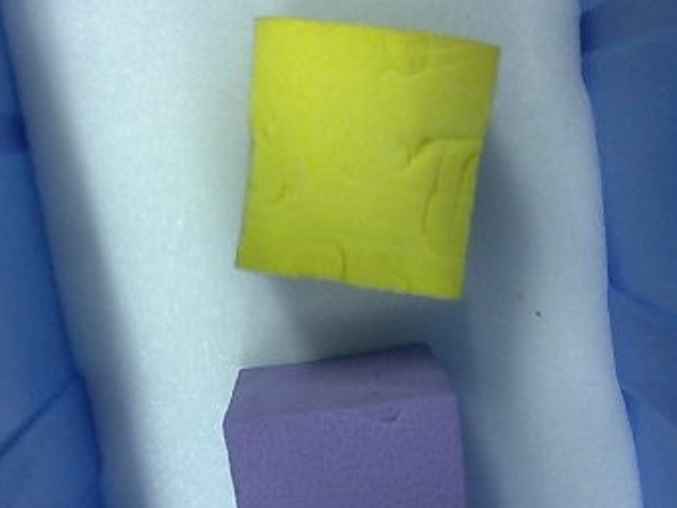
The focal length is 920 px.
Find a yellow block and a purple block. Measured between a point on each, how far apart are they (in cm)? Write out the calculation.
Yellow block: pixel (366, 157), depth ≈ 22.3 cm
Purple block: pixel (354, 493), depth ≈ 23.6 cm
Gap across the image ≈ 8.4 cm
Depth gap = 23.6 − 22.3 = 1.3 cm
Distance = √(gap across the image² + depth gap²) = √(8.4² + 1.3²) = 8.5 cm
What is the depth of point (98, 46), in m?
0.281
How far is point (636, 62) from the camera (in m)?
0.238
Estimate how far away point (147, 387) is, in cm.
29.6
